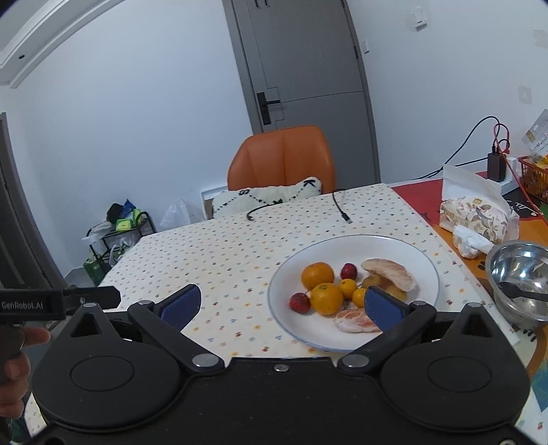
Input: Give your best guess for how wide the orange fruit near (326, 297) is.
Output: 3.7 cm
